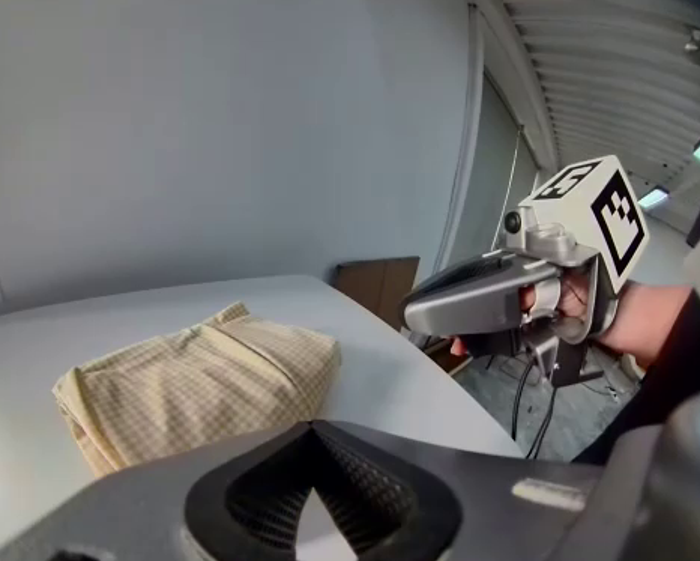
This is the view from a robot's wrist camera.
farther target (pixel column 452, row 393, pixel column 275, row 155) ... Pixel column 275, row 155.
pixel column 470, row 266 → pixel column 275, row 155 length ... 25 inches.
pixel column 218, row 173 vs pixel column 248, row 402 nearer ... Pixel column 248, row 402.
real distance pixel column 218, row 173 to pixel column 263, row 241 ... 9 inches.
measured depth of pixel column 470, row 266 ... 8 inches.
pixel column 311, row 112 depth (from camera) ... 25 inches.
depth at pixel column 263, row 241 ... 27 inches.
